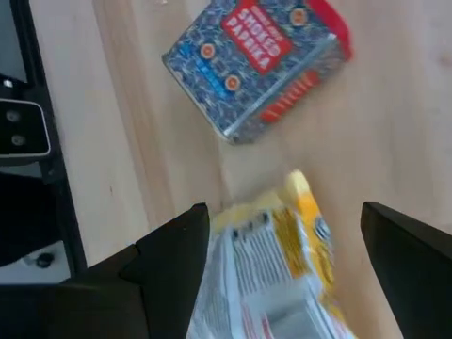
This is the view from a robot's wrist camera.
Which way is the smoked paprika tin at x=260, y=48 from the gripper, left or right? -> Hmm, left.
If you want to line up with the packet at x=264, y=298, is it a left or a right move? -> Easy: left.
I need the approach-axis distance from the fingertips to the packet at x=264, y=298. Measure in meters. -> 0.022 meters.
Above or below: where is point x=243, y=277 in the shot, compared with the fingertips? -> In the shot, point x=243, y=277 is below the fingertips.
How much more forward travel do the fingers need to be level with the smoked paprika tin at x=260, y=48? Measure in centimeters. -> 6.4 centimeters or so.
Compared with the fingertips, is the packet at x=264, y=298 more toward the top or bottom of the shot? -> The packet at x=264, y=298 is nearer the bottom of the shot than the fingertips.
